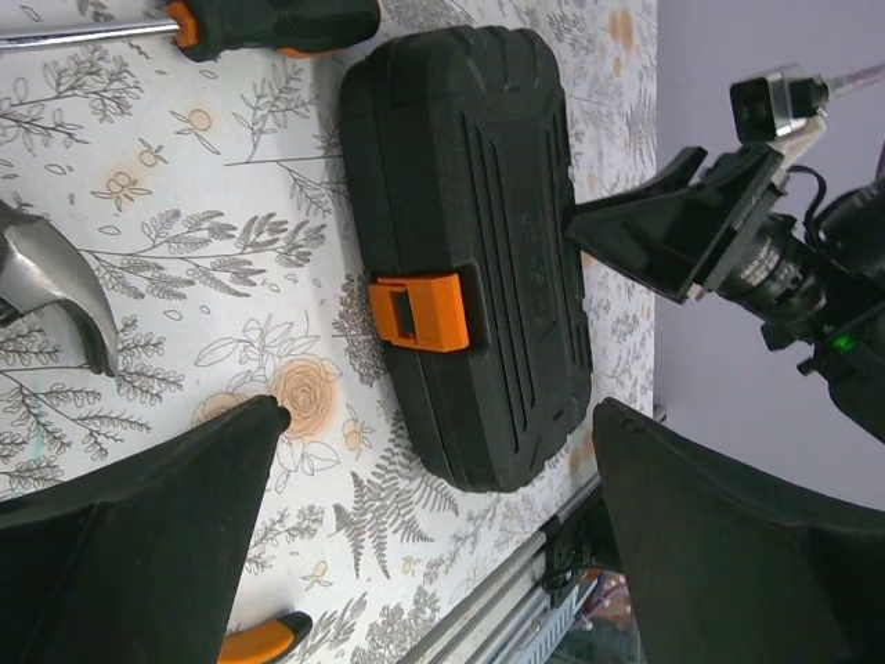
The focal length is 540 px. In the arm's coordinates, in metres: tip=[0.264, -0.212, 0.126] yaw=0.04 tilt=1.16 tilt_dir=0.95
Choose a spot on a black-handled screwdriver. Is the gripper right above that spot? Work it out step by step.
Black-handled screwdriver: pixel (302, 28)
Spot straight below the gripper: (202, 374)
Gap right in the picture ≈ 0.030 m
Gap up in the picture ≈ 0.139 m
Picture right, in the arm's axes = (cos(yaw), sin(yaw)) = (cos(0.04), sin(0.04)) = (0.999, 0.040)
Picture up, in the arm's axes = (-sin(yaw), cos(yaw)) = (-0.040, 0.999)
Move = gap right * picture right + gap up * picture up = 0.030 * (0.999, 0.040) + 0.139 * (-0.040, 0.999) = (0.024, 0.140) m
Goal = tip + move = (0.264, -0.212) + (0.024, 0.140) = (0.288, -0.072) m
Distance to move = sqrt(0.024^2 + 0.140^2) = 0.142 m
Lined up (within 0.02 m)? 0.142 >= 0.02, so no
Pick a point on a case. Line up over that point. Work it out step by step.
Case: pixel (457, 134)
Spot straight below the gripper: (202, 374)
Gap right in the picture ≈ 0.079 m
Gap up in the picture ≈ 0.102 m
Picture right, in the arm's axes = (cos(yaw), sin(yaw)) = (cos(0.04), sin(0.04)) = (0.999, 0.040)
Picture up, in the arm's axes = (-sin(yaw), cos(yaw)) = (-0.040, 0.999)
Move = gap right * picture right + gap up * picture up = 0.079 * (0.999, 0.040) + 0.102 * (-0.040, 0.999) = (0.075, 0.105) m
Goal = tip + move = (0.264, -0.212) + (0.075, 0.105) = (0.339, -0.107) m
Distance to move = sqrt(0.075^2 + 0.105^2) = 0.129 m
Lined up already (within 0.02 m)? 0.129 >= 0.02, so no
